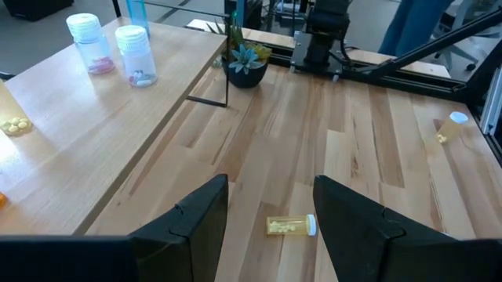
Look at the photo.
| the yellow bottle at (290,225) sideways correction | 42 millimetres to the right |
| tool tip to the yellow bottle at (290,225) along axis | 195 millimetres |
